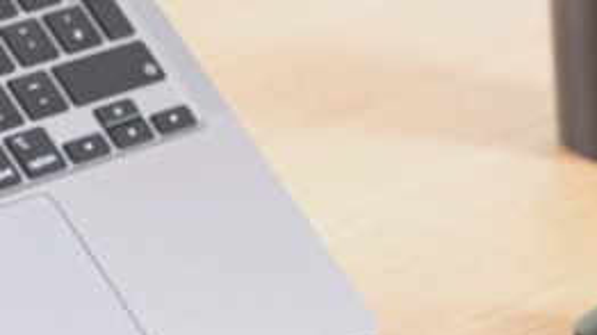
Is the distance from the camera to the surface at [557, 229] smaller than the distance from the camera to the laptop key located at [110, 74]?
no
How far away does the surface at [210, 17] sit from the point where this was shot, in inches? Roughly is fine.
Roughly 64 in.
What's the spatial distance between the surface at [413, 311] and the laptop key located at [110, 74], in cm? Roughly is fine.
~17 cm
